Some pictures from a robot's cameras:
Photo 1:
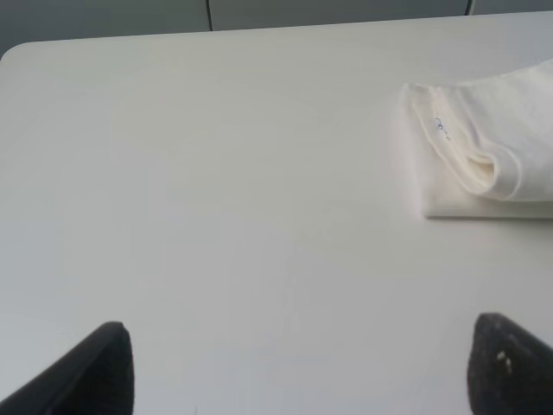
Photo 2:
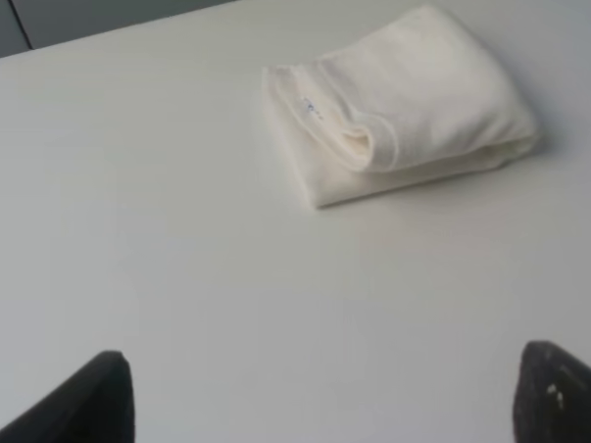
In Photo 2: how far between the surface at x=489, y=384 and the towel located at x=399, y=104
23.6 centimeters or so.
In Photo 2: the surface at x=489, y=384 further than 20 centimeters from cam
yes
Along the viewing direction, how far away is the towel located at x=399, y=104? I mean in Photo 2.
About 49.9 centimeters from the camera.
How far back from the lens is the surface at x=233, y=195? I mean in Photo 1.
Its depth is about 48.0 centimeters.
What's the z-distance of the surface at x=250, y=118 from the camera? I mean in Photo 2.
About 54.5 centimeters.
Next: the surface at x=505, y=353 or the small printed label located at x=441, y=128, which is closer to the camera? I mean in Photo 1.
Pretty sure it's the surface at x=505, y=353.
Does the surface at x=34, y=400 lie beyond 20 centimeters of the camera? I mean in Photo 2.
yes
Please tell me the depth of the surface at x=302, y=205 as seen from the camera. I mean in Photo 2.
Maybe 48.1 centimeters.
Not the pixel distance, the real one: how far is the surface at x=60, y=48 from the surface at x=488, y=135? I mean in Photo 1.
I get 48.0 centimeters.
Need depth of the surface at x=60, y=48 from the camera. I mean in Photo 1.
Roughly 61.5 centimeters.
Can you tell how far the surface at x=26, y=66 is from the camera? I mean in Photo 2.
Roughly 59.2 centimeters.
